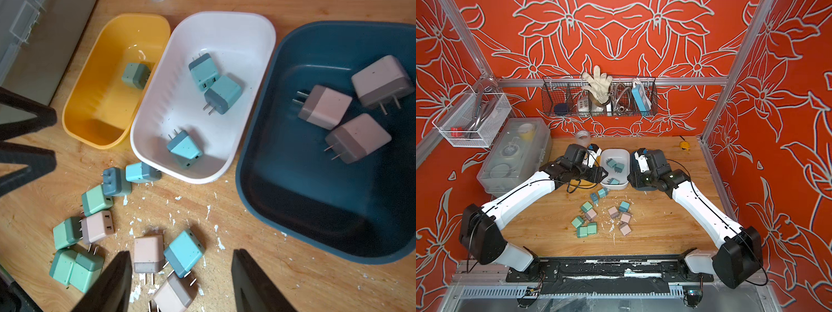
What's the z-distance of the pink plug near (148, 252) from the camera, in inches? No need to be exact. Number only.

10

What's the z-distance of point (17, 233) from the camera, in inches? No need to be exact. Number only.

14

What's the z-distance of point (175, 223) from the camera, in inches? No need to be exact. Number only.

12

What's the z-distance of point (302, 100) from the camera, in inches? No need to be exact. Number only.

12

